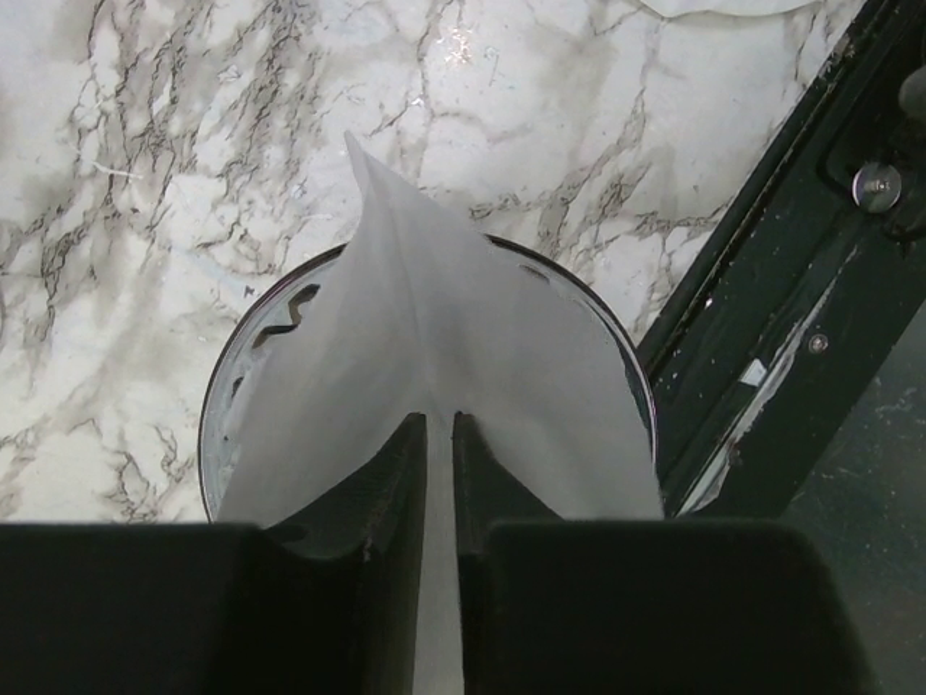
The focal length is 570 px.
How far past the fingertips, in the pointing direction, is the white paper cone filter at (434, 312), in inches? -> 1.0
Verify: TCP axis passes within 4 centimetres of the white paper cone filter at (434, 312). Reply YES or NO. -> YES.
